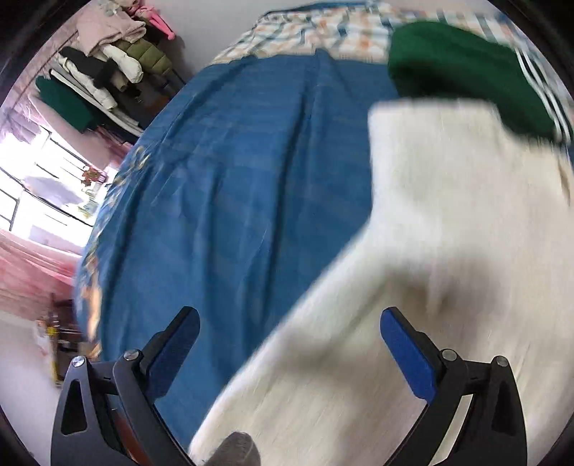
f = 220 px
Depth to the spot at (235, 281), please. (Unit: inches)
Looks like 9.4 in.
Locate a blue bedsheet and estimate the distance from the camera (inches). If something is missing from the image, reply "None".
(233, 197), 11.1 in
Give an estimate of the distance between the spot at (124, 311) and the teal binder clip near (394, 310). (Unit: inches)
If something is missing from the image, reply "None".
None
